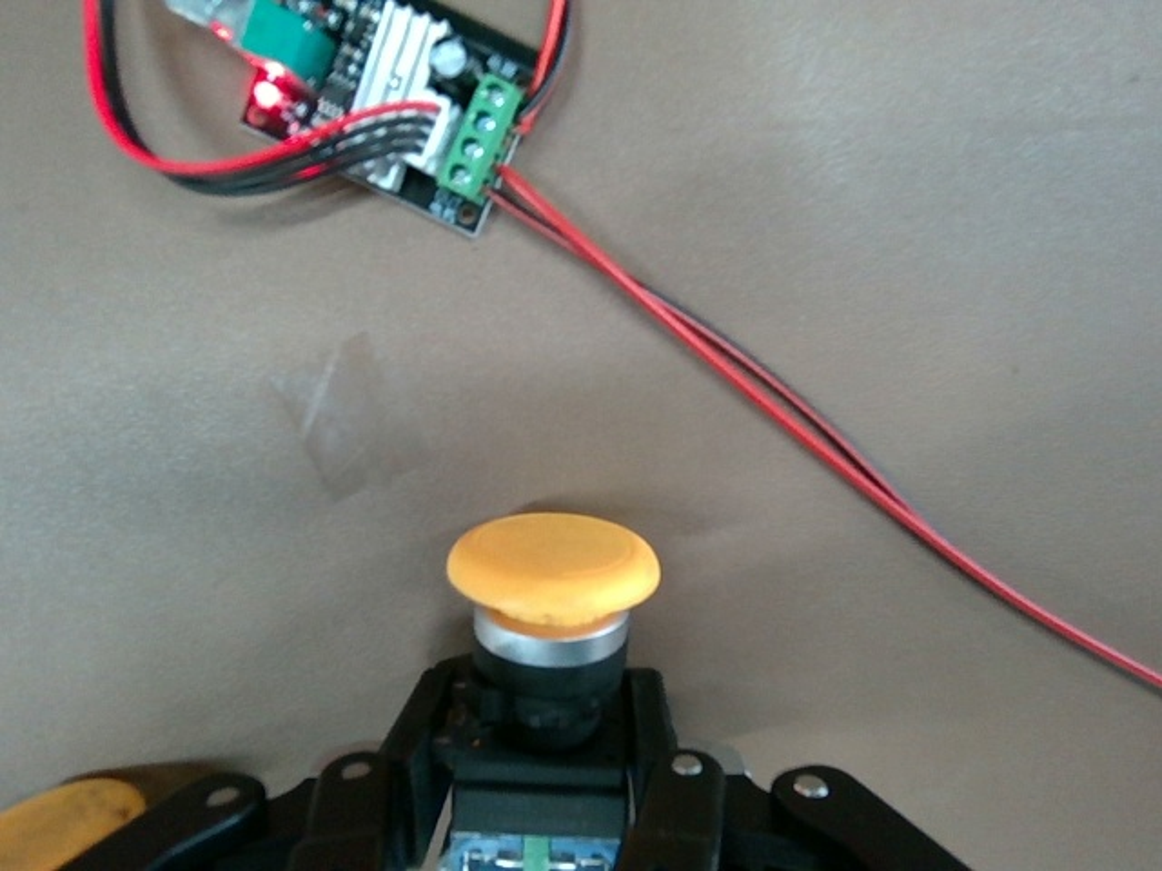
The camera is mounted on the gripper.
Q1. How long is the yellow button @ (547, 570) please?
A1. Approx. 3.9 cm

